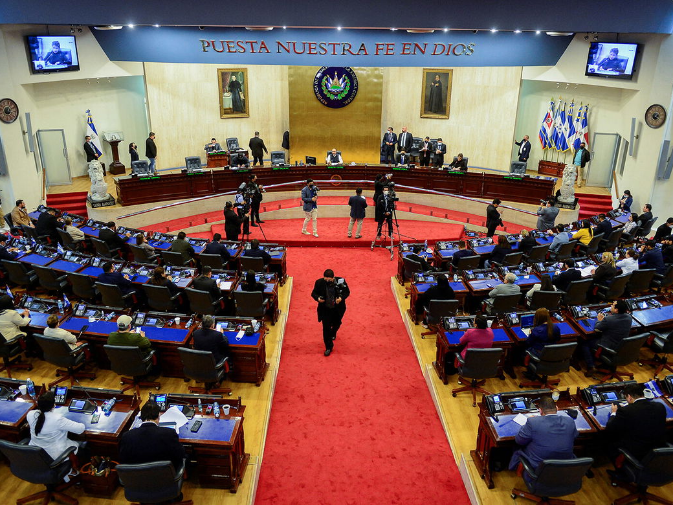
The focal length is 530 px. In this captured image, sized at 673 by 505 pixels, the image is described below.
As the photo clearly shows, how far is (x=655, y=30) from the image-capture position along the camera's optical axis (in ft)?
44.1

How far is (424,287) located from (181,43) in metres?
11.5

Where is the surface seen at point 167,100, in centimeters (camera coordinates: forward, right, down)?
(1875, -592, -533)

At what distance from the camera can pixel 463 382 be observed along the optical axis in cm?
774

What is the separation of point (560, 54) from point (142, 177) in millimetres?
13337

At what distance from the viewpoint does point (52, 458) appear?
17.8ft

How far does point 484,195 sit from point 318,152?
6.77 m

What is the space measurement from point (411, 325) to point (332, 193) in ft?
28.4

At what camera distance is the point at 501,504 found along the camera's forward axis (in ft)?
18.5

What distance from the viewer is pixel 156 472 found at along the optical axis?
4998mm

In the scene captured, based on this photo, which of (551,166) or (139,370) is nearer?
(139,370)

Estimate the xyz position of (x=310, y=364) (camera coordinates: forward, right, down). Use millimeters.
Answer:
(8523, -419, 1790)

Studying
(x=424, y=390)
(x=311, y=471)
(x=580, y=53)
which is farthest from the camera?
(x=580, y=53)

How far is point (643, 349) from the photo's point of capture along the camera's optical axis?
8.76 m

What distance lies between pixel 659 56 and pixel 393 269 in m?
9.30

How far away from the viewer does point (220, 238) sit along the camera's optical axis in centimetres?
1074

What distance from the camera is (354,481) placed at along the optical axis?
614cm

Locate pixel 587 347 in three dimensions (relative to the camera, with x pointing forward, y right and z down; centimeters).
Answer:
(790, 376, 143)

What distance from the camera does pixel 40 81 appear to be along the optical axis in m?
15.1

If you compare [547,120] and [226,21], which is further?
[547,120]

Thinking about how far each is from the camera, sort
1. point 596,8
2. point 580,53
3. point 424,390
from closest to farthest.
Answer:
1. point 424,390
2. point 596,8
3. point 580,53

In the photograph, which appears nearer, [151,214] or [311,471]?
[311,471]

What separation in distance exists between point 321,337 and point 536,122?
14.6m
